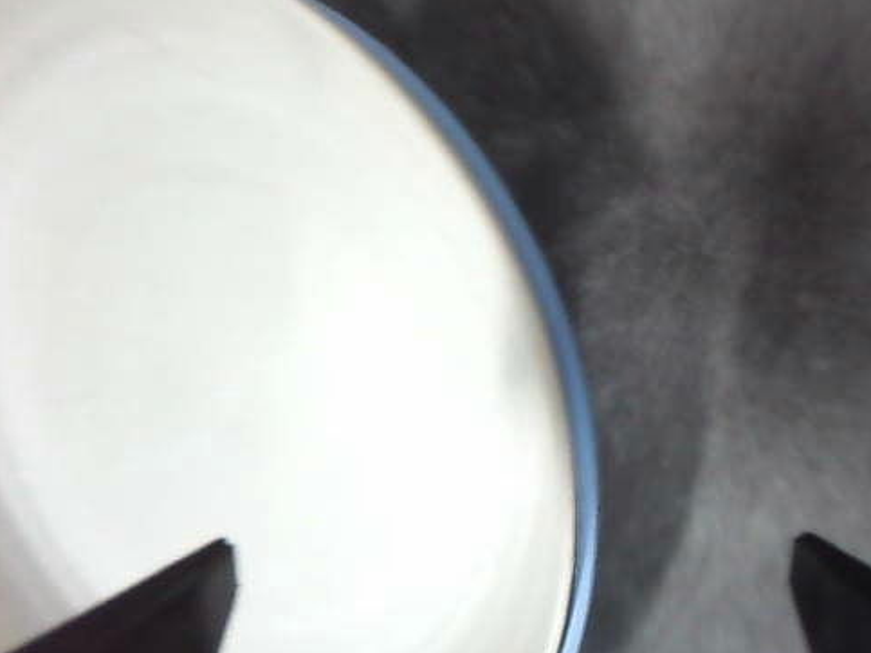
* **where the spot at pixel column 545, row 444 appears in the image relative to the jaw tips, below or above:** above
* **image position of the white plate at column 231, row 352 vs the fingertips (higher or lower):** higher
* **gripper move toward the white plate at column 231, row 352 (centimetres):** 7 to the left, then 1 up, then 8 forward
